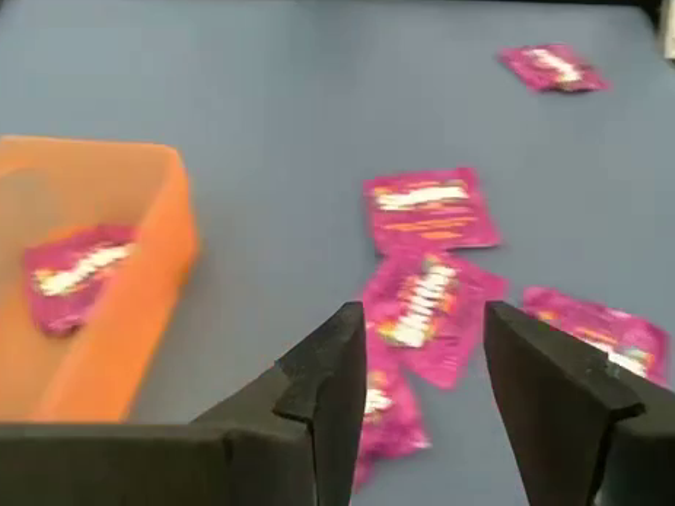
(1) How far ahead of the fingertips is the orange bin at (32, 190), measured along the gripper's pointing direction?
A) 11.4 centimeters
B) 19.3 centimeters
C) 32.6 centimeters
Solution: B)
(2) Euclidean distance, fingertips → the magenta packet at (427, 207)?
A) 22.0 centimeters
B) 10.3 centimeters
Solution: A)
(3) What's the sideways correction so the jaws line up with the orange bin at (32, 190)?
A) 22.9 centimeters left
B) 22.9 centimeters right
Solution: A)
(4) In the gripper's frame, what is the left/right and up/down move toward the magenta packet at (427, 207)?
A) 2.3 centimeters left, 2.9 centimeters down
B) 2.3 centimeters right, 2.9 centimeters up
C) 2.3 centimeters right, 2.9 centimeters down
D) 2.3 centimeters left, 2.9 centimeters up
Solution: C)
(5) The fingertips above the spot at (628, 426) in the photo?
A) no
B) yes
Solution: B)
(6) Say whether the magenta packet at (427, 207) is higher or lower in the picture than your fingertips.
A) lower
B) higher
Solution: B)
